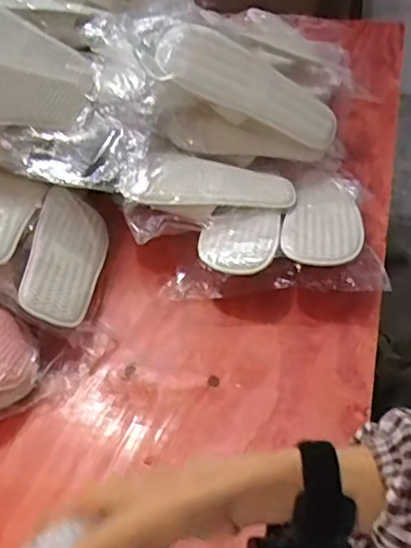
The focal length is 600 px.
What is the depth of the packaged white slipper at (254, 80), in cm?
84.7
